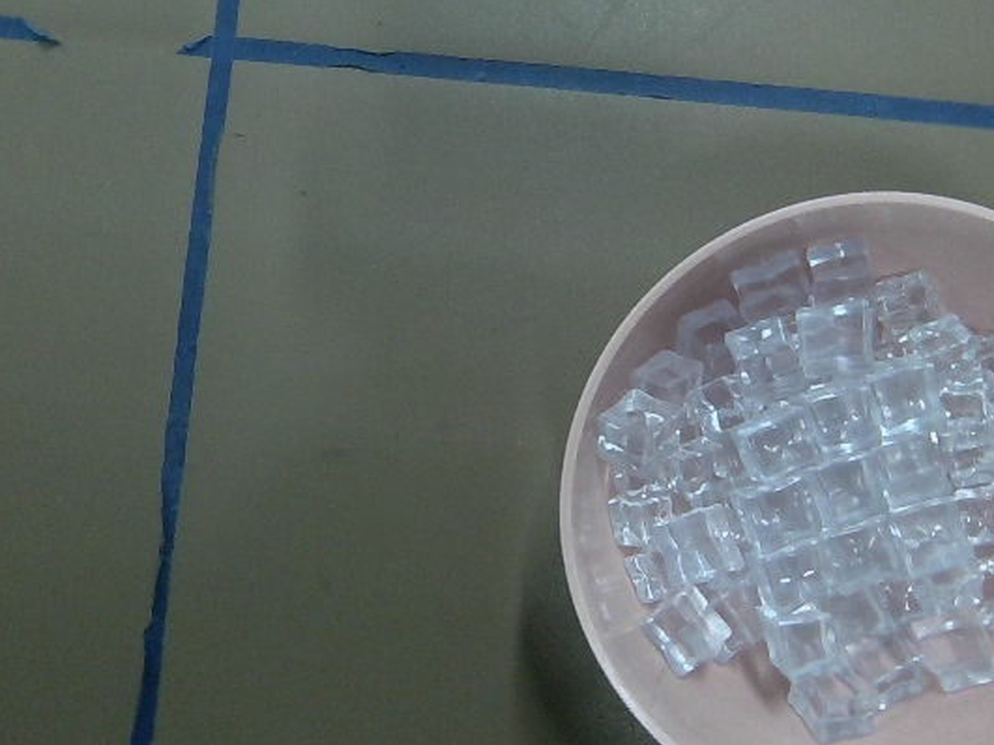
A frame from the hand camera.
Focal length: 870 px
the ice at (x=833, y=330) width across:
2.4 centimetres
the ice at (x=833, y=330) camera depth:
30.4 centimetres
